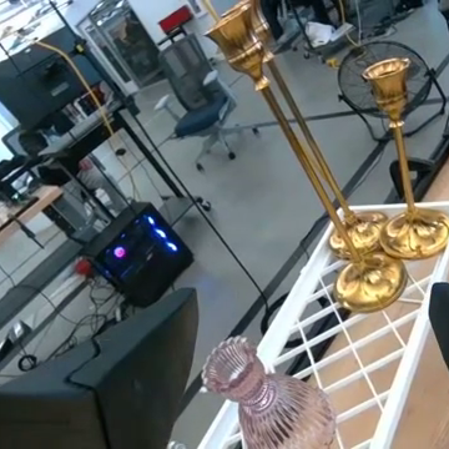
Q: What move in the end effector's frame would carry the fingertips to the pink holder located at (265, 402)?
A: 1.6 centimetres to the left / 13.0 centimetres down / 10.1 centimetres forward
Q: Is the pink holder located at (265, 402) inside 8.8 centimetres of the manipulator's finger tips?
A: No
